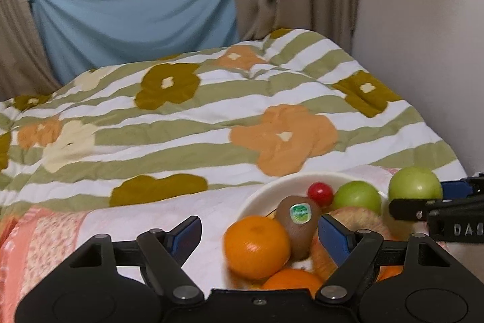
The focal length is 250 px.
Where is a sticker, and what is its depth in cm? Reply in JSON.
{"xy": [300, 212], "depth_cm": 23.7}
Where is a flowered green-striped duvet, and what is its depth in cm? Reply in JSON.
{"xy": [285, 103], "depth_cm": 73.6}
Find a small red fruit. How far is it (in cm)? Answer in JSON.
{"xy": [320, 193], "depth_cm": 26.4}
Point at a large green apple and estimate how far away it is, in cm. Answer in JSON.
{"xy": [358, 194], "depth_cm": 23.7}
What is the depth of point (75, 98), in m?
0.87
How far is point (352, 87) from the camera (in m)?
0.81
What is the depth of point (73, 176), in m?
0.59
